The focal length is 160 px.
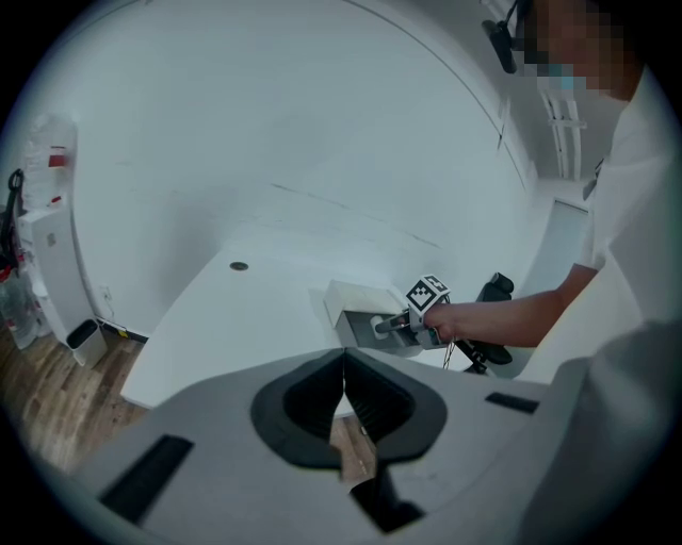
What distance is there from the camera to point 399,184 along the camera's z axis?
680mm

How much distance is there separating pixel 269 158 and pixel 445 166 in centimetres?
88.1

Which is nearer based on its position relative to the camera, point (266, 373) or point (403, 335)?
point (266, 373)

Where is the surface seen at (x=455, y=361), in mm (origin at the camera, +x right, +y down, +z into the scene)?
(381, 305, 428)

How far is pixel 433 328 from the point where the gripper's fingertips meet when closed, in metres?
0.295

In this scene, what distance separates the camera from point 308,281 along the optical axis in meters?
0.602

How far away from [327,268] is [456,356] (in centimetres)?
64.0

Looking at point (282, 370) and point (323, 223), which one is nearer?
point (282, 370)

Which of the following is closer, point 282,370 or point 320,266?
point 282,370

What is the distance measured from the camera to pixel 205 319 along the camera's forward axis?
0.283 metres

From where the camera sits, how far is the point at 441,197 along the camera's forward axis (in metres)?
0.777

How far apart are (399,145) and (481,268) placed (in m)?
1.370

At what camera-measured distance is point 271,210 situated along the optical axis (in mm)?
577

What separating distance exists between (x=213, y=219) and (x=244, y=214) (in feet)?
0.427

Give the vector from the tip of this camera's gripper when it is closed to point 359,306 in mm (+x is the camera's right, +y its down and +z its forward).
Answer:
(42, 46, 328)

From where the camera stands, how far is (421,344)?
32.7 centimetres

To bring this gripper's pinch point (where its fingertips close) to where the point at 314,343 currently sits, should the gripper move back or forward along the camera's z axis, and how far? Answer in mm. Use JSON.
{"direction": "forward", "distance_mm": 241}

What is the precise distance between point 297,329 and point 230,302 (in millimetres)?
188

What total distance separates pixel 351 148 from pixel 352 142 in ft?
0.091

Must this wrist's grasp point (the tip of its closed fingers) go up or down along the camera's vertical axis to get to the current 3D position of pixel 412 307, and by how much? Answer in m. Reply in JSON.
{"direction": "down", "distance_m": 0.027}

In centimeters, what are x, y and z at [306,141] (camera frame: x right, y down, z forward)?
(-13.2, -48.9, 50.1)

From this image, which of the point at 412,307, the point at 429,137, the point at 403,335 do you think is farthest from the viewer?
the point at 429,137

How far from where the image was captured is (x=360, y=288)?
53.0 centimetres

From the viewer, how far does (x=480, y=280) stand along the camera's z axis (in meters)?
1.334

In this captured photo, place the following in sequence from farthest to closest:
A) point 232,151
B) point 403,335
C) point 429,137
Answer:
point 429,137 > point 232,151 > point 403,335

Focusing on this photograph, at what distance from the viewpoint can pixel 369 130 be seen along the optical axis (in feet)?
1.767

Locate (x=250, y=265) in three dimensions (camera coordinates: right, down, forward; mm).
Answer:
(-338, -18, 554)
